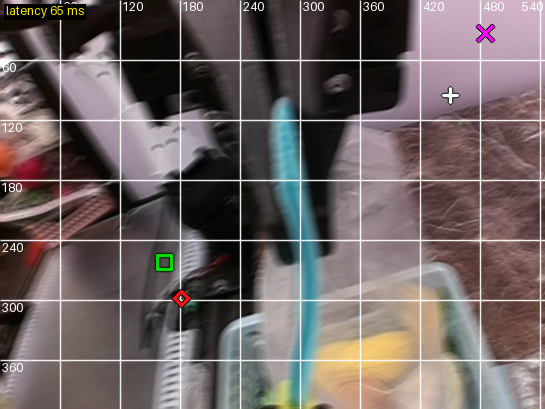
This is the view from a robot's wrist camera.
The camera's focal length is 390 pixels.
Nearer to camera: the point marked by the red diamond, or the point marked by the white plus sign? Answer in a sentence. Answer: Pretty sure it's the point marked by the red diamond.
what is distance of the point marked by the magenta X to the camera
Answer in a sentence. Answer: It's 55.5 cm away.
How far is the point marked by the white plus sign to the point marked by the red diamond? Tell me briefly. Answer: Best guess: 56.2 cm.
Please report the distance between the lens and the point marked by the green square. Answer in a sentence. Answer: It's about 59.0 cm away.
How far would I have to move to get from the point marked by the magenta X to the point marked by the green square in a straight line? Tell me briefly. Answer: ~66.3 cm
